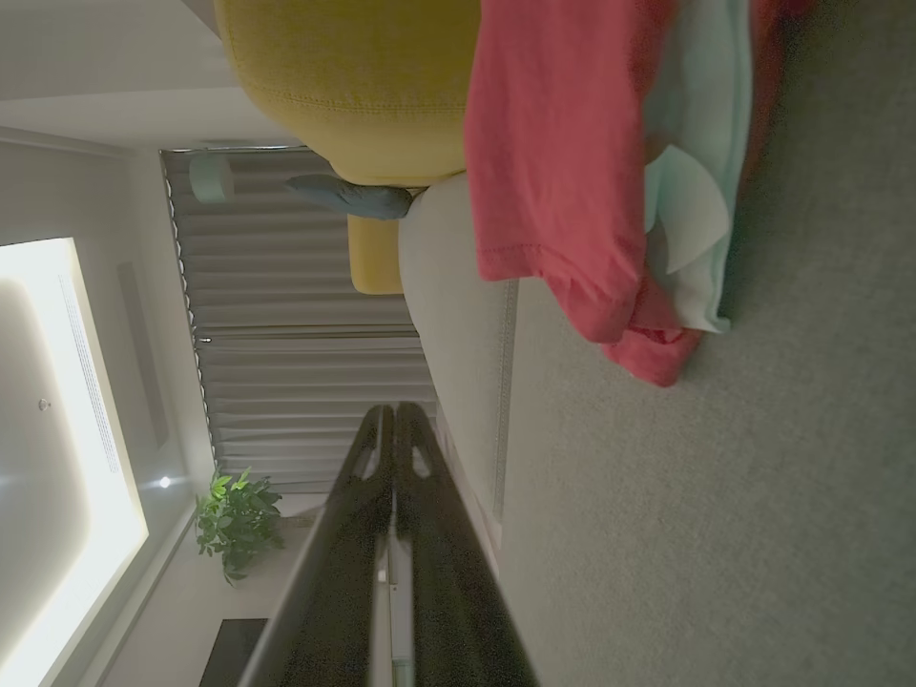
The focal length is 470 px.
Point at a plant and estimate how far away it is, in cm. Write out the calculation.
Location: (235, 511)
Edges: (201, 548), (273, 492)
Apparent size = sqrt((273 - 201)^2 + (548 - 492)^2) = 91 px
Real size ≈ 66.6 cm
Distance = focal length * real size / apparent size = 470 * 66.6 / 91 = 344.0 cm
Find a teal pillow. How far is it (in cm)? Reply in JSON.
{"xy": [366, 201], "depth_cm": 181.5}
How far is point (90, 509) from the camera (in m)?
2.796
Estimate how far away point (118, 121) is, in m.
2.180
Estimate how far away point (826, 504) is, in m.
0.128
